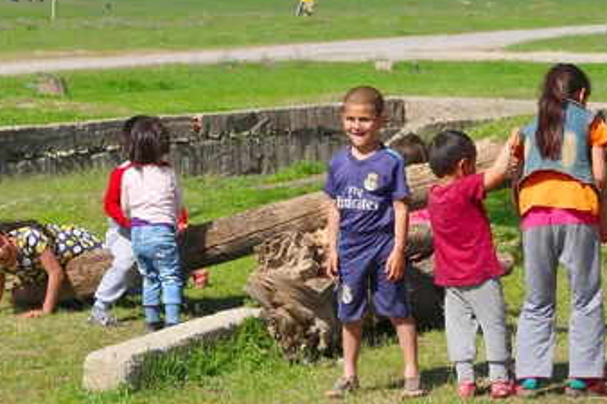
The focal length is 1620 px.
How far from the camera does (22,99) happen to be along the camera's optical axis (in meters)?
23.2

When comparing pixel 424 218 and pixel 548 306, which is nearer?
pixel 548 306

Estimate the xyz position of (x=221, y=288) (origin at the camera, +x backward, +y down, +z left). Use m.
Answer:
(-11.27, 0.60, 0.56)

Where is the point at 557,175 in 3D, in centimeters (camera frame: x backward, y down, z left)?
(-734, -12, -116)

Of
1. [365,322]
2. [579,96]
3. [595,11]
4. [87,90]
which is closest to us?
[579,96]

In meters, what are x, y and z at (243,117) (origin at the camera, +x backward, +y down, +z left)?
(-19.82, -1.03, 0.73)

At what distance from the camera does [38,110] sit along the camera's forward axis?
72.2ft

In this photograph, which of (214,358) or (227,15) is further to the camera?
(227,15)

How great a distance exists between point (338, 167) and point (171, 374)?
144cm

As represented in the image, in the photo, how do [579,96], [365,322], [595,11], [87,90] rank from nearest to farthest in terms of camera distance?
[579,96] → [365,322] → [87,90] → [595,11]

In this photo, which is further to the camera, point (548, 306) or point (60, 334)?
point (60, 334)

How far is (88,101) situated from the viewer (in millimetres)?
24361

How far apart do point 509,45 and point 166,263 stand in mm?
29338

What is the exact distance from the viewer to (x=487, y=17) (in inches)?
2289

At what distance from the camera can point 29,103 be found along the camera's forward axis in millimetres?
22844

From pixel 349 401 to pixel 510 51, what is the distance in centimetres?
2910

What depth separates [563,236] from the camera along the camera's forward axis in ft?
24.2

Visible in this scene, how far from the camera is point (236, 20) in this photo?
196 feet

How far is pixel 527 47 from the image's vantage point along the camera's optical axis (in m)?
37.3

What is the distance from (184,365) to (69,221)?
5975mm

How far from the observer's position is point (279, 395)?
26.3ft

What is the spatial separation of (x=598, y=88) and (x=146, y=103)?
6.94m

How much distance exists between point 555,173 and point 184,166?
39.6 ft
